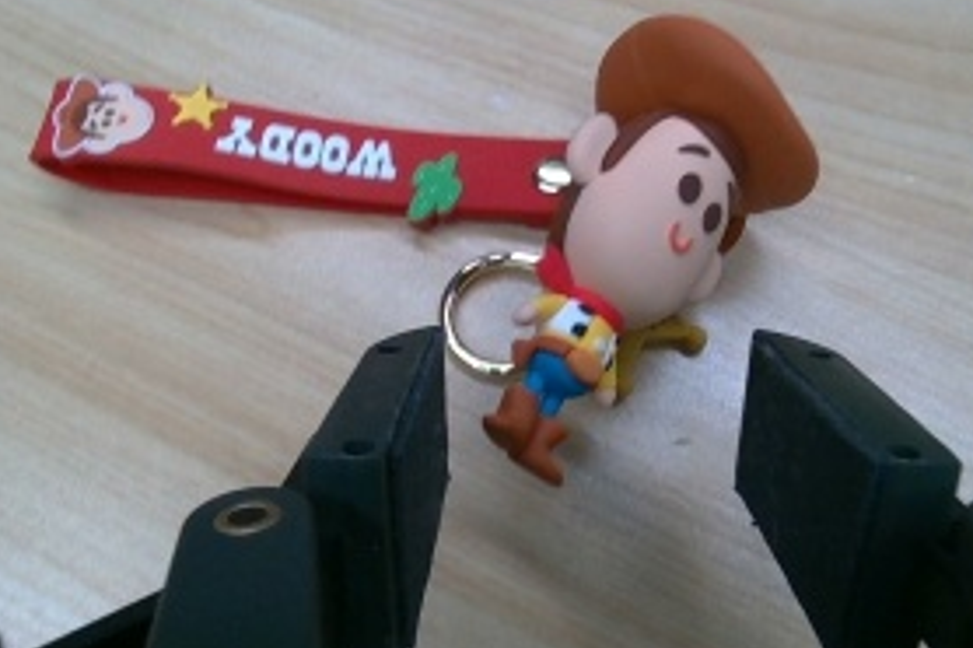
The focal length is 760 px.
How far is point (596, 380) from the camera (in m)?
0.110
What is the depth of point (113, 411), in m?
0.132
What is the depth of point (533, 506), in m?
0.126
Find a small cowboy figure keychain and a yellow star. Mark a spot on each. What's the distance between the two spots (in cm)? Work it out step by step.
Small cowboy figure keychain: at (691, 159), depth ≈ 11.5 cm
Yellow star: at (197, 103), depth ≈ 13.9 cm
Difference in the image plane ≈ 8.7 cm
Depth difference = 13.9 − 11.5 = 2.4 cm
Total distance = √(difference in the image plane² + depth difference²) = √(8.7² + 2.4²) = 9.0 cm
